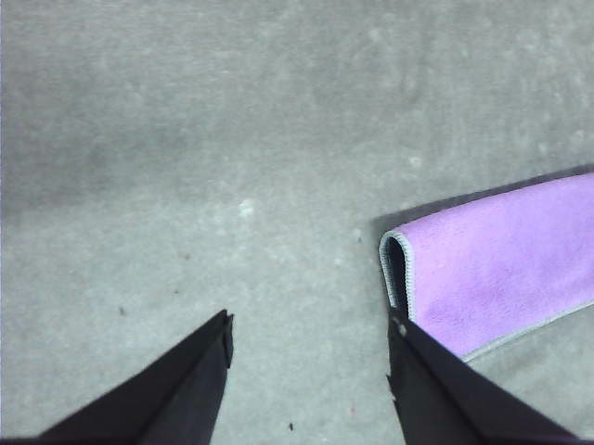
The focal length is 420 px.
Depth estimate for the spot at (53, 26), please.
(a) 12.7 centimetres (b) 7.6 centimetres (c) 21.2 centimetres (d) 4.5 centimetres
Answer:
c
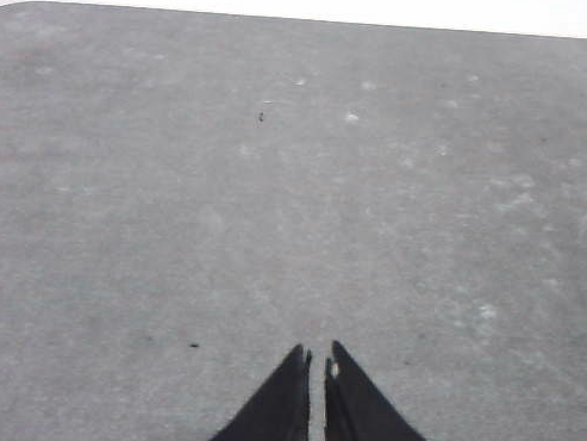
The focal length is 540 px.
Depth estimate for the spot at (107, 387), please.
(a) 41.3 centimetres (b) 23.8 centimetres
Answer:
b
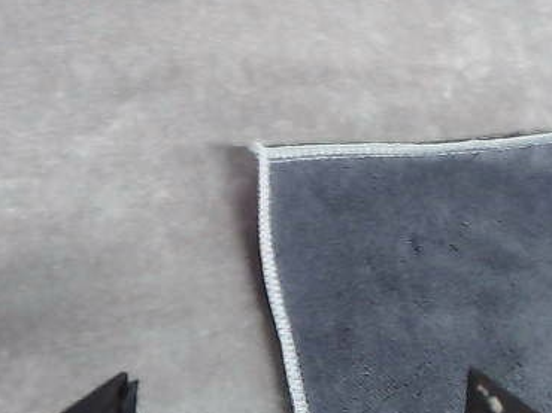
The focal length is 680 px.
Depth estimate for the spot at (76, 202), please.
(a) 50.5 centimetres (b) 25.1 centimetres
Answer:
b
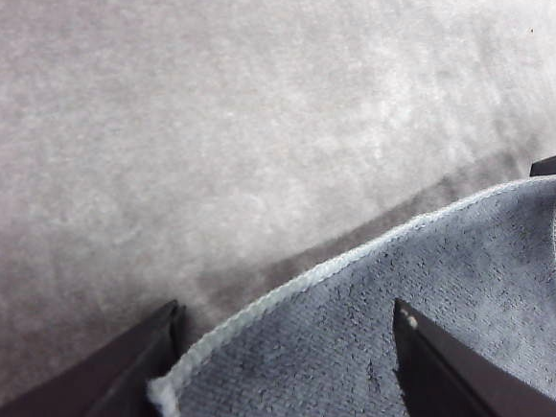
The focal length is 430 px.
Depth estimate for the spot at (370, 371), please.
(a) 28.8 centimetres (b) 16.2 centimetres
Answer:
b
